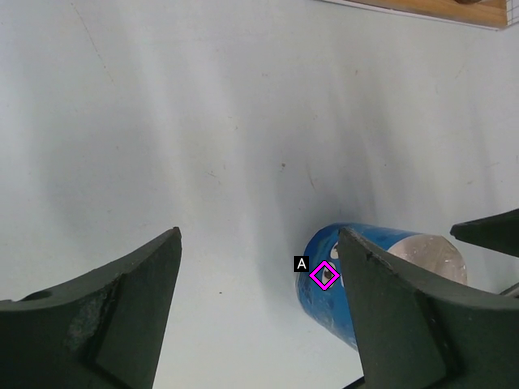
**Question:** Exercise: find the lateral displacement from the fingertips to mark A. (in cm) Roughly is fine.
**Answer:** 6 cm to the right

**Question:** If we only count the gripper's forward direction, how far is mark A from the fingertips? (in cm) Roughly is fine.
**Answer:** roughly 4 cm

